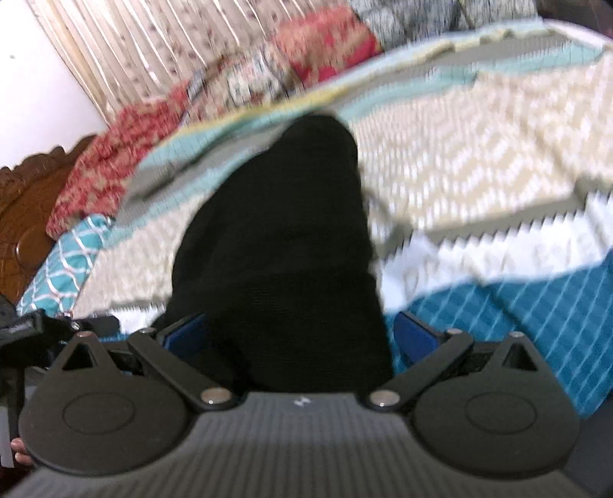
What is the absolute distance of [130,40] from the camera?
1018 millimetres

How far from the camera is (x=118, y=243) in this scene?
29.25 inches

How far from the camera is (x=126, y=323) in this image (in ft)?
1.27

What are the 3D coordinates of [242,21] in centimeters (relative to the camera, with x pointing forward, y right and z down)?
(102.4, -25.9, -106.0)

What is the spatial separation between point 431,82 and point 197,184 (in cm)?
55.2

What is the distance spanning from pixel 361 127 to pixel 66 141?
151.7 cm

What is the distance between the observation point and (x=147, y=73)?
1183mm

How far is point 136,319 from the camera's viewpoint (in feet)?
1.24

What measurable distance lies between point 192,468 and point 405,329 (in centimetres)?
10.4

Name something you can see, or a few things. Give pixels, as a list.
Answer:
- carved wooden headboard (27, 214)

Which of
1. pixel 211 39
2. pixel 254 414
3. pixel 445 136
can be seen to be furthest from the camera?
pixel 211 39

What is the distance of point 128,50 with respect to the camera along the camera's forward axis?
106.1cm

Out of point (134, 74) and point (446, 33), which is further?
point (134, 74)

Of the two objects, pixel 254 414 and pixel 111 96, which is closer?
pixel 254 414

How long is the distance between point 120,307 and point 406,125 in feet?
1.79

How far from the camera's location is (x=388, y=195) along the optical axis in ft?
0.85

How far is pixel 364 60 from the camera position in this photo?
606 mm

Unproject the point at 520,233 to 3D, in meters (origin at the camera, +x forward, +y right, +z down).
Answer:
(0.142, 0.143, -0.008)
